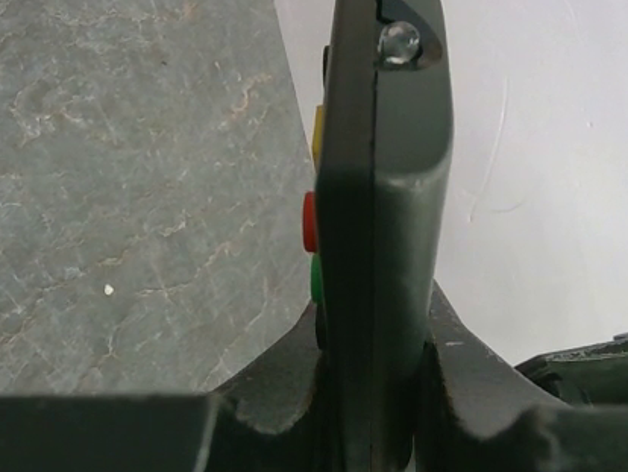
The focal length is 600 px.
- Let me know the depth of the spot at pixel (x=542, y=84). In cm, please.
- 73.2 cm.
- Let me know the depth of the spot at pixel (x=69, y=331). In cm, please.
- 32.6 cm.
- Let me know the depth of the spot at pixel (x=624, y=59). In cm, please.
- 69.9 cm.
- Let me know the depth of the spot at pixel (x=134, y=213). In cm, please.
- 40.2 cm.
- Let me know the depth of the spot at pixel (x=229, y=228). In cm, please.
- 52.8 cm.
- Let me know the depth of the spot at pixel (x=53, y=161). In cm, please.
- 34.3 cm.
